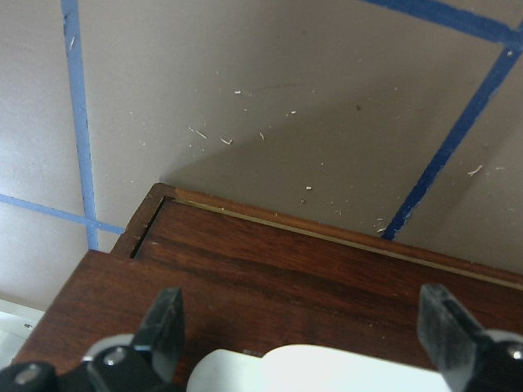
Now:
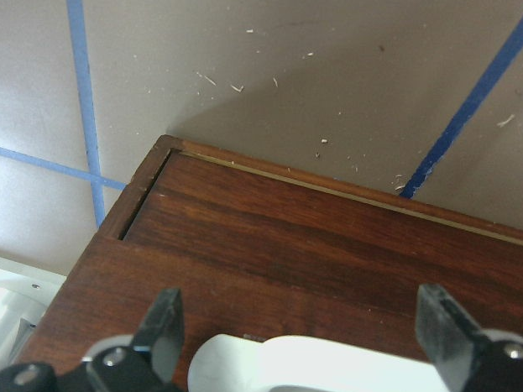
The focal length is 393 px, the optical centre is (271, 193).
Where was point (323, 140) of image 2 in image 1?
[308, 187]
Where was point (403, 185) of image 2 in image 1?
[384, 228]
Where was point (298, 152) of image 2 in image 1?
[285, 198]
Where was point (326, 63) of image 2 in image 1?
[308, 120]
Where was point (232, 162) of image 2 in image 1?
[222, 208]
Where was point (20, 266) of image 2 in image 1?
[13, 306]
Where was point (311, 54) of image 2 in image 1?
[294, 112]
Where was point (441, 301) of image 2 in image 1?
on the gripper
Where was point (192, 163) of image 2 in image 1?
[184, 210]
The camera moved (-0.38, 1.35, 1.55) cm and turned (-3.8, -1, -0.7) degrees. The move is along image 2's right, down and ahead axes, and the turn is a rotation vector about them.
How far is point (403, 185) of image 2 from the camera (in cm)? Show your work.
In image 1: (384, 228)
Lens distortion: small
Corrected for the turn = (384, 228) rotated by (3.8, 1, 0.7) degrees = (391, 203)
Shift in y = 203 - 185 = 18 px
Pixels from centre = 203 - 193 = 10 px
Depth = (focal length * move down - pixels from centre * move ahead) / shift = (393 * 1.35 - 10 * 1.55) / 18 = (530.55 - 15.5) / 18 = 515.05 / 18 = 28.6 cm
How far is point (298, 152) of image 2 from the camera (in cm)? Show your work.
In image 1: (285, 198)
Lens distortion: small
Corrected for the turn = (285, 198) rotated by (3.8, 1, 0.7) degrees = (292, 172)
Shift in y = 172 - 152 = 20 px
Pixels from centre = 172 - 193 = -21 px
Depth = (focal length * move down - pixels from centre * move ahead) / shift = (393 * 1.35 - (-21) * 1.55) / 20 = (530.55 - (-32.55)) / 20 = 563.1 / 20 = 28.2 cm
